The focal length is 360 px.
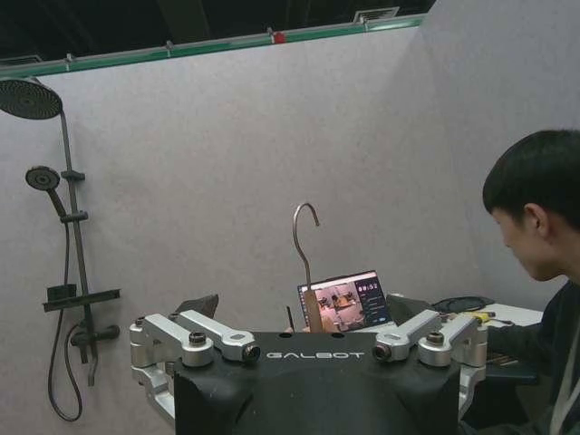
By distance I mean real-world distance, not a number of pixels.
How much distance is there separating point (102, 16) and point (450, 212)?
14.012 ft

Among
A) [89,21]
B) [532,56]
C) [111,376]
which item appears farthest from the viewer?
[89,21]

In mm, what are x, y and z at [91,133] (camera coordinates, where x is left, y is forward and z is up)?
(919, 1678, 406)

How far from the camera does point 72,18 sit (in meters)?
3.869

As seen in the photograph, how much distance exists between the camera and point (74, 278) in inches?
62.52

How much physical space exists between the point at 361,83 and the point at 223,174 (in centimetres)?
84.6

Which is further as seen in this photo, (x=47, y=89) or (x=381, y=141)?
(x=381, y=141)

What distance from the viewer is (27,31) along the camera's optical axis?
3629 millimetres

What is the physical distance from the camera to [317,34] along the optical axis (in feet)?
11.094

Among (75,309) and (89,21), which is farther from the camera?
(89,21)

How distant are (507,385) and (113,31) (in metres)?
4.974

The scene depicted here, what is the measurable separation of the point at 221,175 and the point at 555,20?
1.373 meters

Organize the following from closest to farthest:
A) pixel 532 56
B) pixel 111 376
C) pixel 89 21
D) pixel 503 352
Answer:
pixel 503 352
pixel 532 56
pixel 111 376
pixel 89 21

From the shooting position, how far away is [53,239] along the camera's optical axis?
1.605 meters

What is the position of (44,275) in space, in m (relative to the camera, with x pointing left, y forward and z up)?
(1.077, 1.583, -0.257)

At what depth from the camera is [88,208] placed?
5.364 feet

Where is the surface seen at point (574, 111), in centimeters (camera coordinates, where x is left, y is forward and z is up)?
(-92.3, 111.9, 34.1)

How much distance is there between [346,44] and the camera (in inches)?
71.96

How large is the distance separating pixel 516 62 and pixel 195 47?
298.7cm

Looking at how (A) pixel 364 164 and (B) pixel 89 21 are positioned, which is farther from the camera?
(B) pixel 89 21

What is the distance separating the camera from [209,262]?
5.406ft

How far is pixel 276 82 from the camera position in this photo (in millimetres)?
1781

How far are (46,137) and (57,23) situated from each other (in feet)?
10.185
